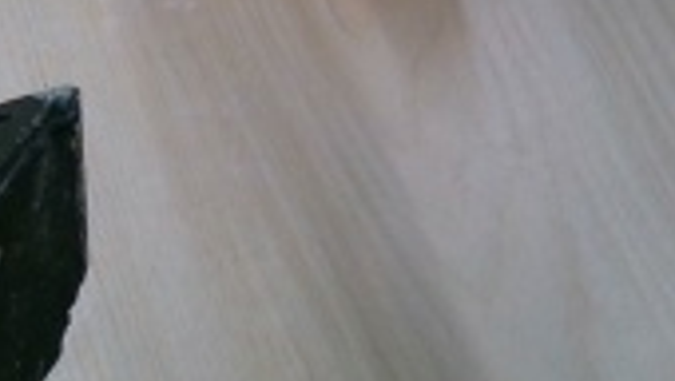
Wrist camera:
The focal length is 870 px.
In camera coordinates, the surface at (105, 375) has a depth of 0.193 m.
The surface at (474, 228) and the surface at (534, 375) sit about 0.034 m from each other.
Relative to the camera, the surface at (573, 351) sits at a depth of 0.197 m.
